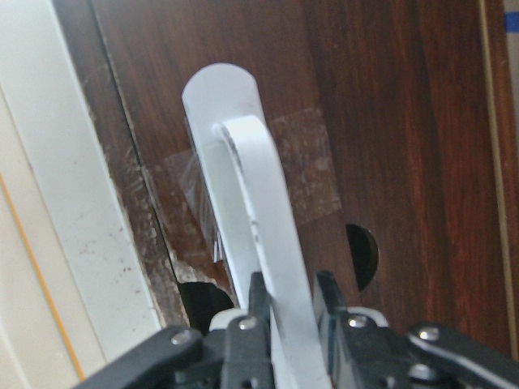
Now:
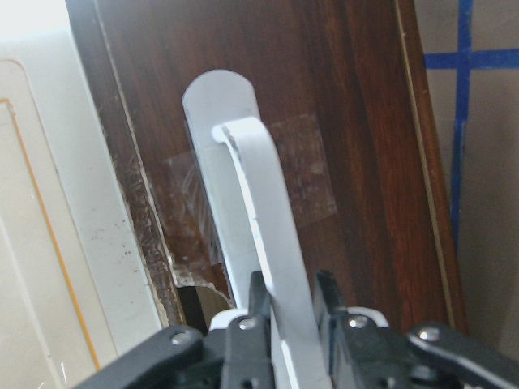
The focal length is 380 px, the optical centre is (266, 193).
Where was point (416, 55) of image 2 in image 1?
[496, 15]
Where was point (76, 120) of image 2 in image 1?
[54, 98]
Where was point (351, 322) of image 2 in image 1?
on the gripper
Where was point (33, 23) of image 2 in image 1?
out of view
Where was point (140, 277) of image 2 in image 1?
[144, 299]
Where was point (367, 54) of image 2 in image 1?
[435, 12]
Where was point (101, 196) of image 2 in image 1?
[91, 199]
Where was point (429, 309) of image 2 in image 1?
[489, 329]
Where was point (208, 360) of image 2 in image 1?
on the gripper
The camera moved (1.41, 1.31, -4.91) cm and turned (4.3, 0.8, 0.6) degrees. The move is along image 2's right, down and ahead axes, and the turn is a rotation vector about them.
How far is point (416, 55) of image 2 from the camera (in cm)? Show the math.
In image 1: (496, 15)
Lens distortion: small
With the camera's turn undone = (496, 15) rotated by (-4.3, -0.8, -0.6) degrees = (480, 48)
Parallax in x = 480 - 416 = 64 px
Pixels from centre = 480 - 266 = 214 px
Depth = (focal length * move right - pixels from centre * move ahead) / parallax = (380 * 1.41 - 214 * (-4.91)) / 64 = (535.8 - (-1050.74)) / 64 = 1586.54 / 64 = 24.8 cm
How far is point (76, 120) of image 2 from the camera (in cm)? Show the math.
In image 1: (54, 98)
Lens distortion: small
With the camera's turn undone = (54, 98) rotated by (-4.3, -0.8, -0.6) degrees = (50, 129)
Parallax in x = 50 - 76 = -26 px
Pixels from centre = 50 - 266 = -216 px
Depth = (focal length * move right - pixels from centre * move ahead) / parallax = (380 * 1.41 - (-216) * (-4.91)) / (-26) = (535.8 - 1060.56) / (-26) = -524.76 / (-26) = 20.2 cm
